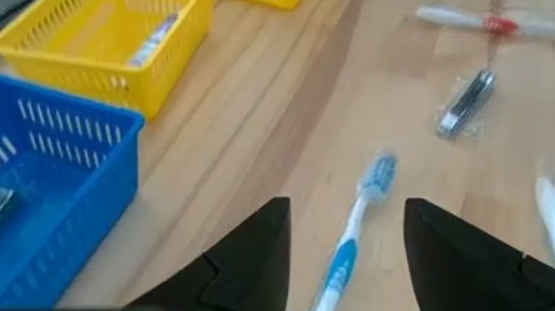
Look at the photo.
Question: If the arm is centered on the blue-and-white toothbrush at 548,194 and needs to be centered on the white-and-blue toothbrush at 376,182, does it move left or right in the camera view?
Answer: left

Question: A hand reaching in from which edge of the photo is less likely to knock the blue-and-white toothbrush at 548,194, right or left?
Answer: left

